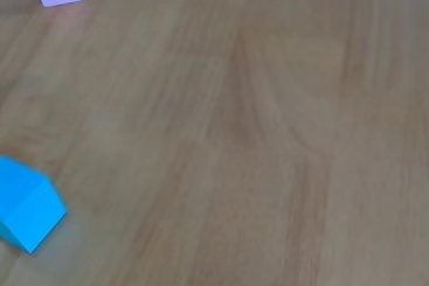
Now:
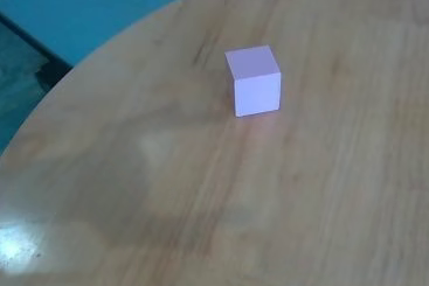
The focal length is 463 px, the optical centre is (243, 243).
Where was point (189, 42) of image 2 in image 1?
out of view
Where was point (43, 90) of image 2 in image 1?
out of view
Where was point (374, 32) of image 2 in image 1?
out of view
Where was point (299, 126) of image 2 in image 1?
[101, 12]
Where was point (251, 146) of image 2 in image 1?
[54, 29]
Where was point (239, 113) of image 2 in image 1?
[46, 4]
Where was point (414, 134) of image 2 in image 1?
[203, 13]
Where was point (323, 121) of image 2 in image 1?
[123, 7]
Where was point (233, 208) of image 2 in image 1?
[27, 77]
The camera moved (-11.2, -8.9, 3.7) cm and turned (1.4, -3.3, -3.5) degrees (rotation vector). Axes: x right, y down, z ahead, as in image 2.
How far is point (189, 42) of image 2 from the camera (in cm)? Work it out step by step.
Same point in image 1: out of view, so can't triangulate
Estimated depth ≈ 35.6 cm
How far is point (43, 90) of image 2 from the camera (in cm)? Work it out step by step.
Same point in image 1: out of view, so can't triangulate
Estimated depth ≈ 140.7 cm
